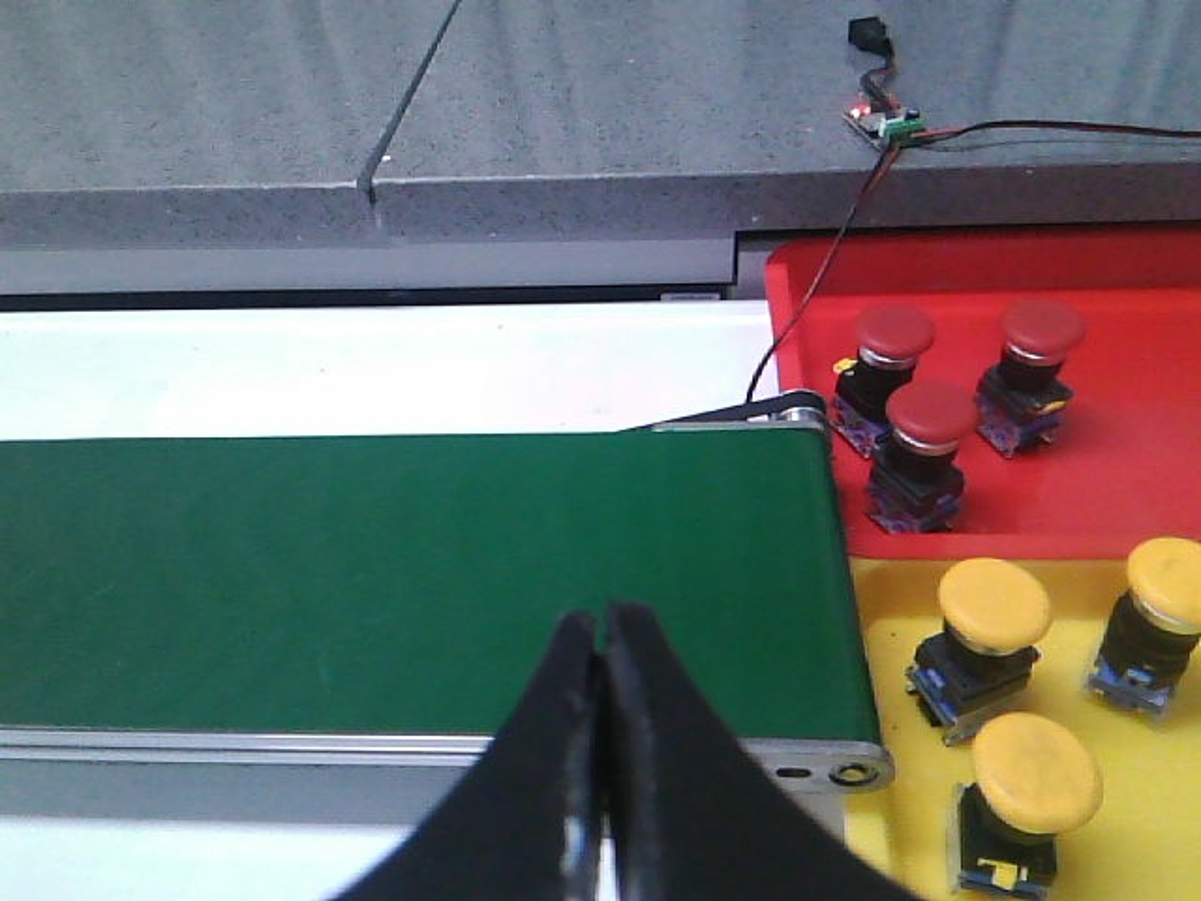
Tell me whether the yellow tray at (1132, 855) is left or right of the red cap at (894, 329) in the image.
right

With respect to the image's vertical axis, is the red cap at (894, 329) displaced down or up from the yellow button at (1036, 774)?
up

Should the yellow button at (1036, 774) be moved right or left so that it lands in the horizontal middle of the photo?
left

